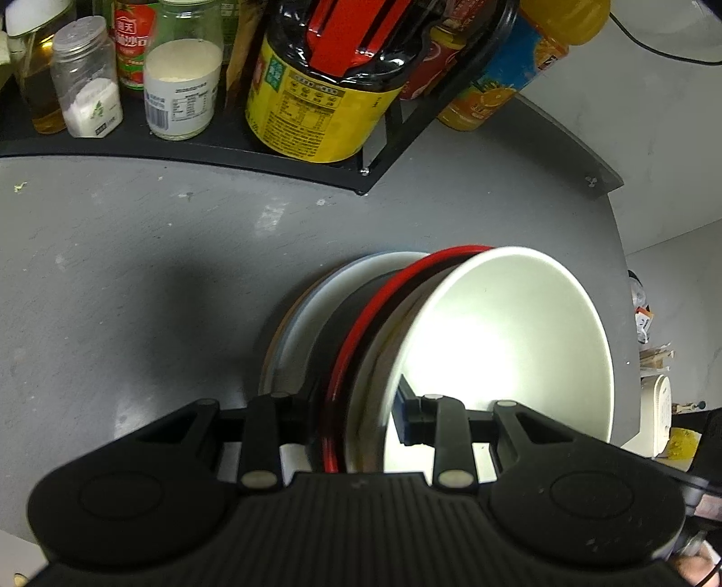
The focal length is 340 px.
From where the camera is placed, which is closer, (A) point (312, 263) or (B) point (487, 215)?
(A) point (312, 263)

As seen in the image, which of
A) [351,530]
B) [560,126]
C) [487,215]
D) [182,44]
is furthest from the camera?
[560,126]

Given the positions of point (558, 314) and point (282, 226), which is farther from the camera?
point (282, 226)

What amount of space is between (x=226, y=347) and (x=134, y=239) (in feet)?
0.321

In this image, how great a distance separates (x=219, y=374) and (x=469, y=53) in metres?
0.234

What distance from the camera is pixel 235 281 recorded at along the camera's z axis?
0.211m

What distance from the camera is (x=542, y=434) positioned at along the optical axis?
0.261 ft

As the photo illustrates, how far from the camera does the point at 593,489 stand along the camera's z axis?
47mm

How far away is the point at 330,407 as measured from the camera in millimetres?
128

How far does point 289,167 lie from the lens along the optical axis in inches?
8.91

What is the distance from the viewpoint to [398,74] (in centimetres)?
16.2

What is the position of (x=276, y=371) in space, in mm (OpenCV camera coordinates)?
(-43, 37, 172)

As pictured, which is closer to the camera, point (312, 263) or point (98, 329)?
point (98, 329)

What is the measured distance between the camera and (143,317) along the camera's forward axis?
18.1 cm

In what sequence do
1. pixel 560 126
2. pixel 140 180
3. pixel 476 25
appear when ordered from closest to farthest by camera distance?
pixel 140 180 < pixel 476 25 < pixel 560 126

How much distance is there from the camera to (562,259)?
0.380m

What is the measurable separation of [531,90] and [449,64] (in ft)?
0.565

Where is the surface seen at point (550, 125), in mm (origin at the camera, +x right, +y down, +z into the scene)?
(291, -265, 393)

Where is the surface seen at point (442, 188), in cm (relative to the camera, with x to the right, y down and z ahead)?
(8.4, -11.1, 30.9)

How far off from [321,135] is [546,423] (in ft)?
0.645

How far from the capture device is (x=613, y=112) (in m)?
0.345

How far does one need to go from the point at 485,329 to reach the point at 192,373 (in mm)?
182

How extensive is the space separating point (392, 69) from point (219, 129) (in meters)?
0.136
